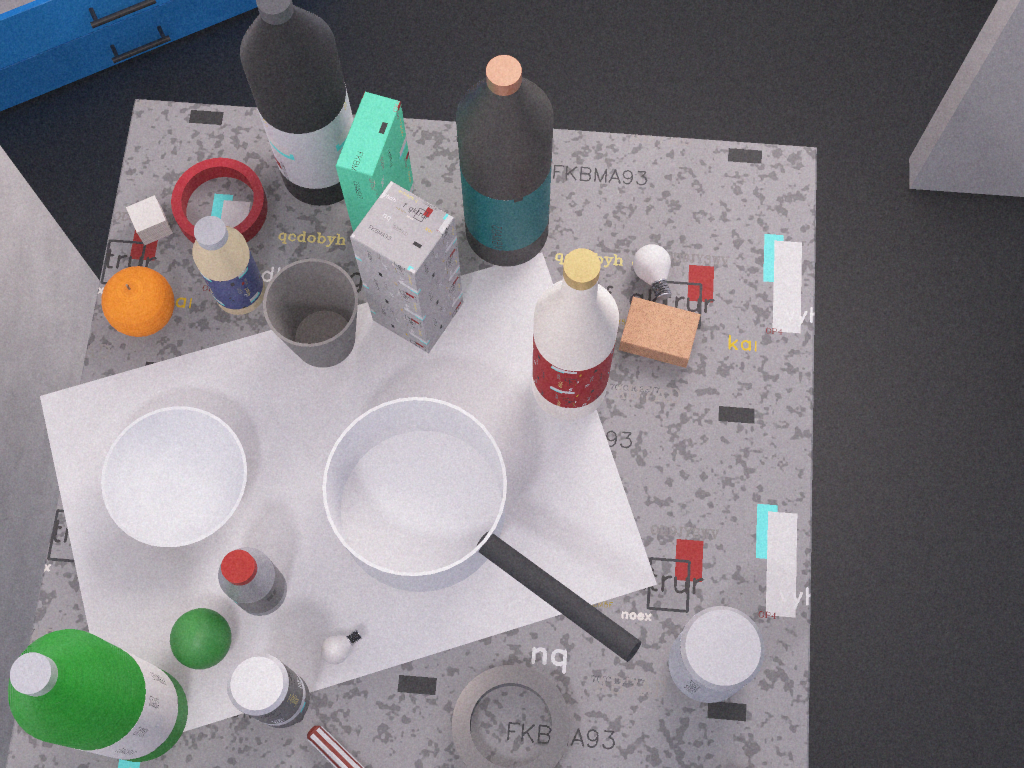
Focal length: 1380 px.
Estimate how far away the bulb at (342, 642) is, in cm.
128.6
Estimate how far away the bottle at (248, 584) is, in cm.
122.7
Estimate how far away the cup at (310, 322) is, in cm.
136.7
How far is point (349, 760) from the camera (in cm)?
126.9
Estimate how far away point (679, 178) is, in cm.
147.7
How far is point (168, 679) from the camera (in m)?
1.260
